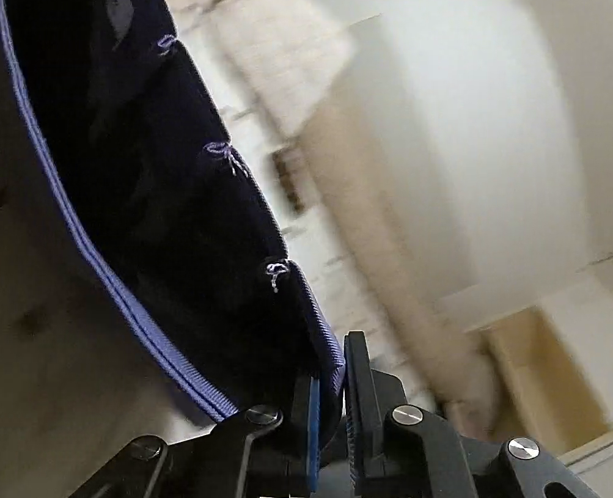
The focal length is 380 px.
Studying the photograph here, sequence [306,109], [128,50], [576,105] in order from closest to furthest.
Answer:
[128,50] → [306,109] → [576,105]

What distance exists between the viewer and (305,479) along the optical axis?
6.5 cm

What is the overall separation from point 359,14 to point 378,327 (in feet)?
3.43

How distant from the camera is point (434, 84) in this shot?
45.86 inches

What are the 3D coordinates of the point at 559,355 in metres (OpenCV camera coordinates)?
(1.045, 0.451, 1.272)

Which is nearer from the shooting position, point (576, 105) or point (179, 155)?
point (179, 155)

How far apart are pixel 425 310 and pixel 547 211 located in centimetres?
64.7

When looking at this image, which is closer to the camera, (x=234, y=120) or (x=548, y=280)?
(x=234, y=120)

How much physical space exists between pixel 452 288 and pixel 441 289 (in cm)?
4.7

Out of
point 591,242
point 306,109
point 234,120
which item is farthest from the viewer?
point 591,242

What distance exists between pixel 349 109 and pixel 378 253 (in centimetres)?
45.0

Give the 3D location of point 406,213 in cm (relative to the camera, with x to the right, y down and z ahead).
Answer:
(36.5, -12.9, 134.1)

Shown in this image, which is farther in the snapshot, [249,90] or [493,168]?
[493,168]

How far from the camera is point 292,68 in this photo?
81.5 cm

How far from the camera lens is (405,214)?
1.34 meters

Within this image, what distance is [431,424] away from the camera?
70 mm

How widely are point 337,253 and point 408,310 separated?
343 millimetres

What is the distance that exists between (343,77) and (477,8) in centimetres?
56.2

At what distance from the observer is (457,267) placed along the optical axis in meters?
1.40

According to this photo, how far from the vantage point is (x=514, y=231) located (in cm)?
131.2

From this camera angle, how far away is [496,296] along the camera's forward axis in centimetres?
142.0

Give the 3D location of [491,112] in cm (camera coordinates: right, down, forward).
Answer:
(65.3, -48.8, 116.6)

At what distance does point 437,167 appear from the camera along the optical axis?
4.165 feet
